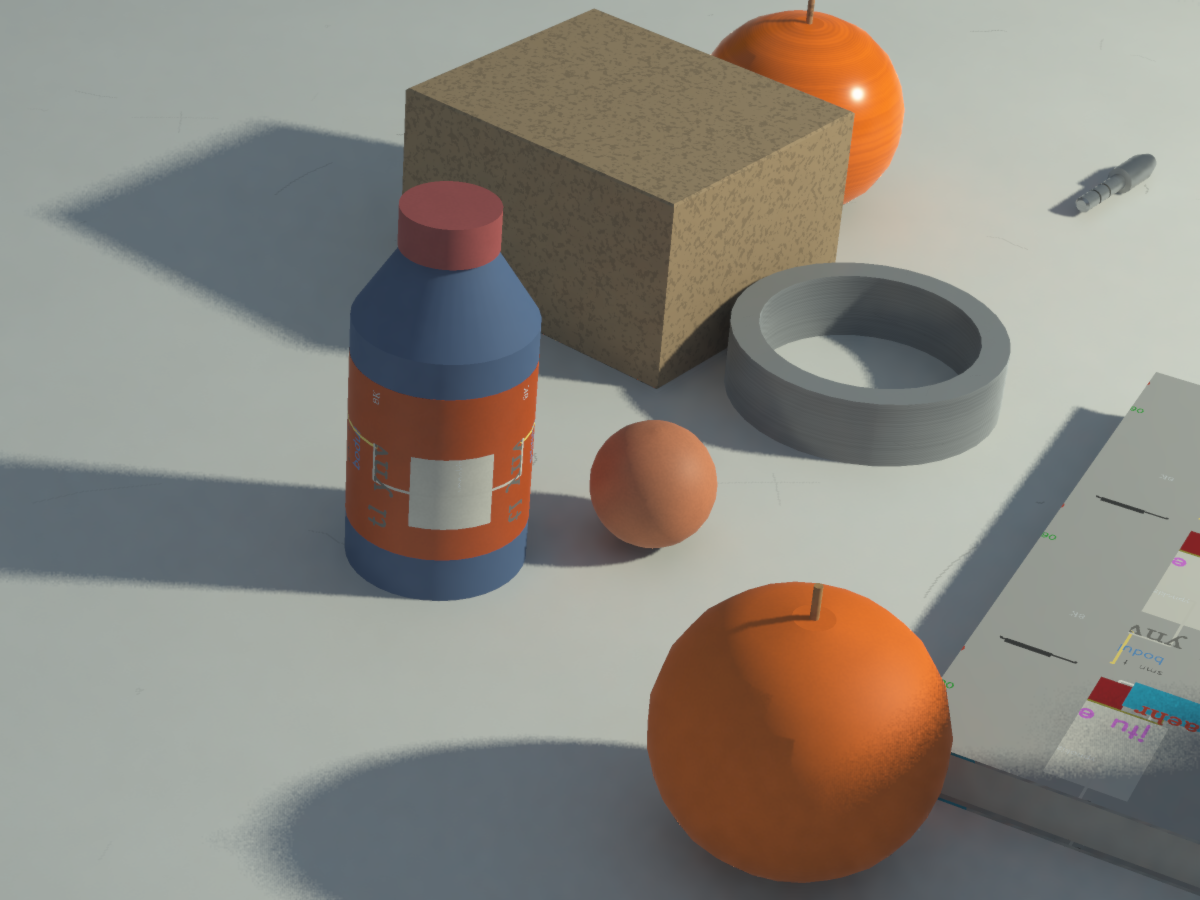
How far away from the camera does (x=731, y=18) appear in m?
1.22

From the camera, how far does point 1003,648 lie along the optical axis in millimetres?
813

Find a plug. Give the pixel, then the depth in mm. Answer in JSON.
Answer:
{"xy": [1119, 181], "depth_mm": 1097}

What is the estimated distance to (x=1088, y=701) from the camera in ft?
2.61

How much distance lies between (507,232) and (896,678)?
0.31 meters

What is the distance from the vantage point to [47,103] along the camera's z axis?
3.633 ft

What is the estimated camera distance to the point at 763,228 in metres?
0.97

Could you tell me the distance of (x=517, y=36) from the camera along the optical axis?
1.19 meters

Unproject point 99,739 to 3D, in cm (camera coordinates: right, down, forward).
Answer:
(-13.9, 8.0, 77.8)

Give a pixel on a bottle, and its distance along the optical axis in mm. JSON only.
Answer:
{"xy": [441, 404], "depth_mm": 806}

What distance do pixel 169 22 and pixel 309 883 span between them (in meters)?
0.54

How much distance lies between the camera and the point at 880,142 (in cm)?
104.0

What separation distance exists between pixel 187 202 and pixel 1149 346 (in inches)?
14.10

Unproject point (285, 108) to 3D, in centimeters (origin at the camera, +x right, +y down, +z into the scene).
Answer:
(-12.6, -13.6, 111.8)

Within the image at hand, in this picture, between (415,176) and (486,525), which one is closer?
(486,525)

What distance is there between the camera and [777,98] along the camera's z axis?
99.1cm

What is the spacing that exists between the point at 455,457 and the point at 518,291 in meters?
0.05

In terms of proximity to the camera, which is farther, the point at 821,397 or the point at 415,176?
the point at 415,176

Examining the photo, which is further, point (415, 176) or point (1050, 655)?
point (415, 176)
